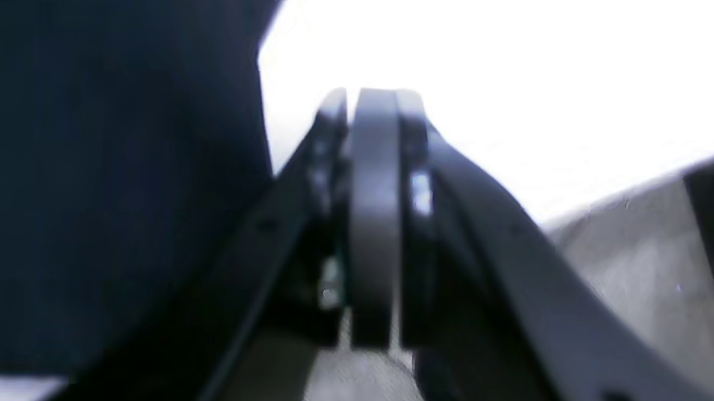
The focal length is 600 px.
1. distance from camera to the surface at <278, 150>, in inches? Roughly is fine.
6
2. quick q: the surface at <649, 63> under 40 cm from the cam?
yes
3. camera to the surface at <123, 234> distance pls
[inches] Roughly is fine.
6
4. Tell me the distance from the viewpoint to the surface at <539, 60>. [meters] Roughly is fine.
0.16
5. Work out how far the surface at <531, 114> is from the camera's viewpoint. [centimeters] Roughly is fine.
16
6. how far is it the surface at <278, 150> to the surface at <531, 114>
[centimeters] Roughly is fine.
7
